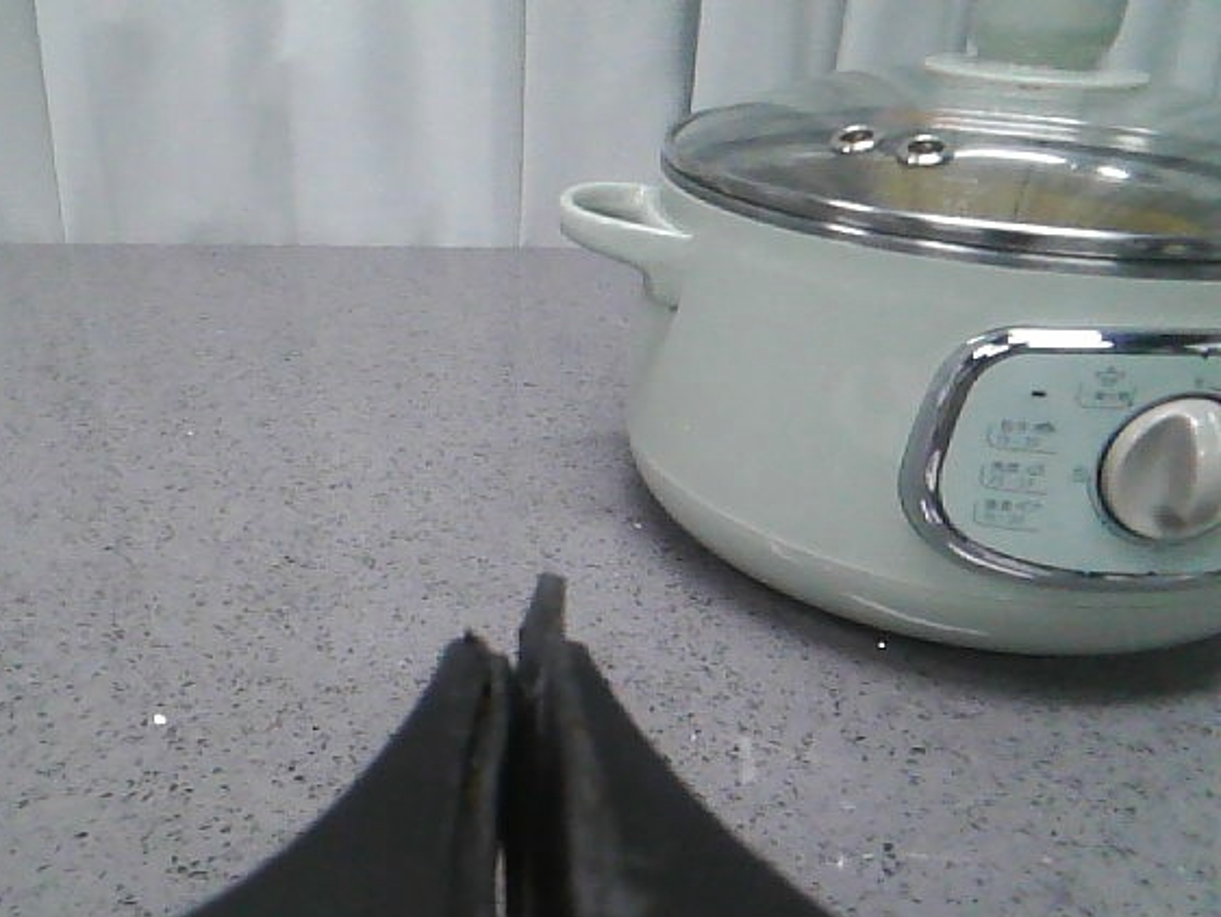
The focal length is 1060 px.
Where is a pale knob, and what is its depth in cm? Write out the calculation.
Position in the image: (1161, 468)
Edge pixels: (1160, 405), (1160, 539)
Span in the image = 539 - 405 = 134 px
Physical span ~ 3.6 cm
Depth = focal length * physical span / span in the image = 1060 * 3.6 / 134 = 28.5 cm
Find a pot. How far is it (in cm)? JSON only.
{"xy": [924, 396], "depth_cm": 29.0}
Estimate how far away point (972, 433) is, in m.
0.284
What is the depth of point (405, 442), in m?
0.476
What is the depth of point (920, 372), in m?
0.289
